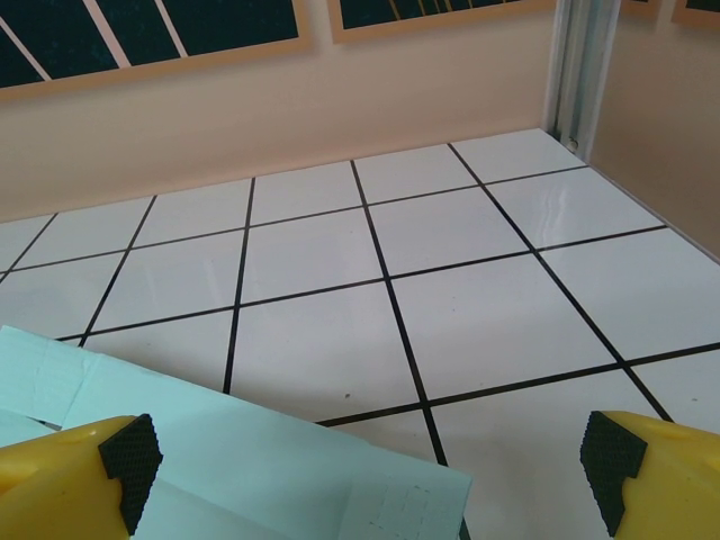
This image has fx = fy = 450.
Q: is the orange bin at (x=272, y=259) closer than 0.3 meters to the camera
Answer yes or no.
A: I don't see any orange bin in this image.
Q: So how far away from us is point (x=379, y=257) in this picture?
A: Looks like 0.312 meters.
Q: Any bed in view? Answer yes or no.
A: no
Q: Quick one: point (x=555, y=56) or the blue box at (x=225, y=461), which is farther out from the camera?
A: The farther one is point (x=555, y=56).
